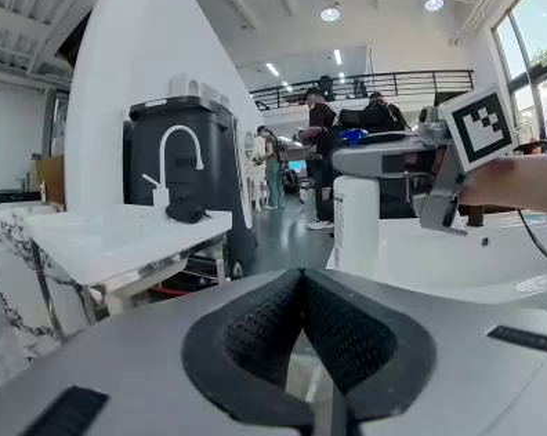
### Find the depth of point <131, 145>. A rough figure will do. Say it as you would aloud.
One hundred eight centimetres

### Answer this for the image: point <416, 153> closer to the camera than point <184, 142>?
Yes

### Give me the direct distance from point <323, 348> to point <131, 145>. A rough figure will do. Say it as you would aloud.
One hundred thirty-eight centimetres

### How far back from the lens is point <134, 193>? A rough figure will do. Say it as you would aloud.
One hundred thirteen centimetres

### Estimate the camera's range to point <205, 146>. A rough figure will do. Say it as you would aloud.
One hundred six centimetres

